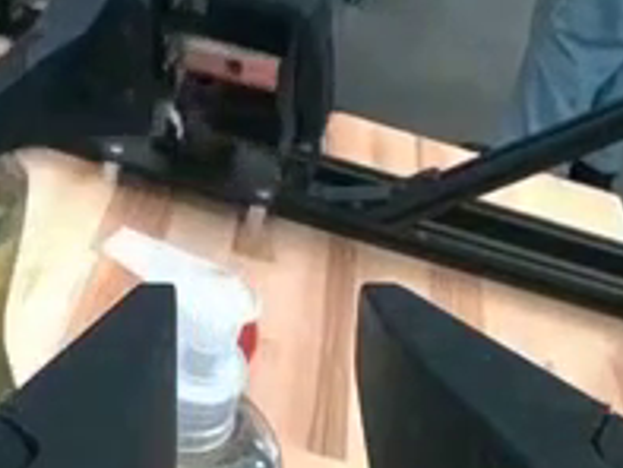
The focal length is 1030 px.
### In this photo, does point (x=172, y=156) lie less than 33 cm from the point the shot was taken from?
No.

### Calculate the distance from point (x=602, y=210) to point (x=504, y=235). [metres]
0.140 m.

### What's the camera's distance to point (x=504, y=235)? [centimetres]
79.2 cm.

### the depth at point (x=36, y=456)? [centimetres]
6.7 cm.

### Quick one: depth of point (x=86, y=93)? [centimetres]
29.3 cm.

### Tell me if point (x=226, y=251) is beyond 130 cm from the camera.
No.

